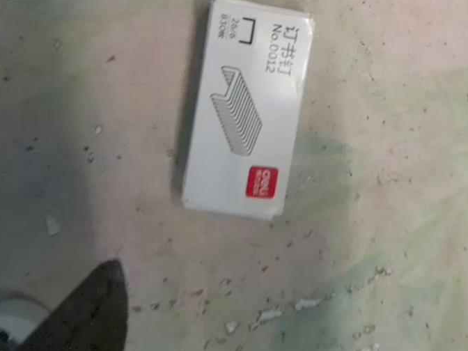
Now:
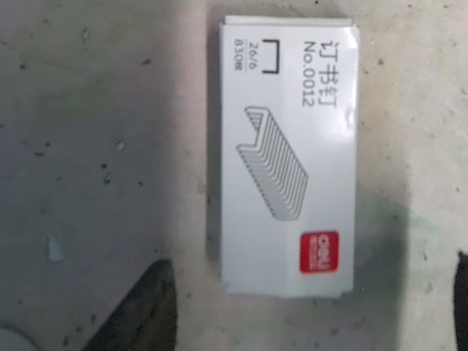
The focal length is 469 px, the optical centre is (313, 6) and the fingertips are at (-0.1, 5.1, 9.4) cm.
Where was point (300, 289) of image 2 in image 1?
[245, 209]
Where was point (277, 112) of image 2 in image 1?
[246, 73]
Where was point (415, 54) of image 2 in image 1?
[323, 21]
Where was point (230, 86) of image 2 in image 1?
[212, 50]
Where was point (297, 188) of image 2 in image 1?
[253, 131]
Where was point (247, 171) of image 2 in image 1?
[216, 115]
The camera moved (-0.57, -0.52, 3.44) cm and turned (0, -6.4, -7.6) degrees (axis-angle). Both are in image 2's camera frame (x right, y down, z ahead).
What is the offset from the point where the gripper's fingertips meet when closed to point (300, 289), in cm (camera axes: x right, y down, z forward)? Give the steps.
Same point in image 1: (245, 209)
Lens distortion: small
Without the rotation = (245, 209) rotated by (0, 6.4, 7.6) degrees = (272, 199)
Parallax in y = 199 - 289 = -90 px
Pixels from centre = 199 - 6 = 193 px
Depth = (focal length · move down - pixels from centre · move ahead) / parallax = (469 · (-0.52) - 193 · 3.44) / (-90) = (-243.88 - 663.92) / (-90) = -907.8 / (-90) = 10.1 cm
Right of the camera ≈ -0.3 cm
Down from the camera ≈ 5.7 cm
From the fingertips = (right, down, depth) - fingertips = (-0.3, 5.7, 10.1) - (-0.1, 5.1, 9.4) = (-0.2, 0.6, 0.7) cm
If I closed now, would that point be between the fingertips? yes
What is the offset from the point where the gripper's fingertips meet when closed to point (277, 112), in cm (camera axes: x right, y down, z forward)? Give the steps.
Same point in image 1: (246, 73)
Lens distortion: small
Without the rotation = (246, 73) rotated by (0, 6.4, 7.6) degrees = (291, 66)
Parallax in y = 66 - 112 = -46 px
Pixels from centre = 66 - 6 = 60 px
Depth = (focal length · move down - pixels from centre · move ahead) / parallax = (469 · (-0.52) - 60 · 3.44) / (-46) = (-243.88 - 206.4) / (-46) = -450.28 / (-46) = 9.8 cm
Right of the camera = (x - centre x) · depth / focal length = (277 - 313) · 9.8 / 469 = -0.8 cm
Down from the camera = (y - centre y) · depth / focal length = (112 - 6) · 9.8 / 469 = 2.2 cm
From the fingertips = (right, down, depth) - fingertips = (-0.8, 2.2, 9.8) - (-0.1, 5.1, 9.4) = (-0.7, -2.9, 0.4) cm
If I closed now, would that point be between the fingertips? no
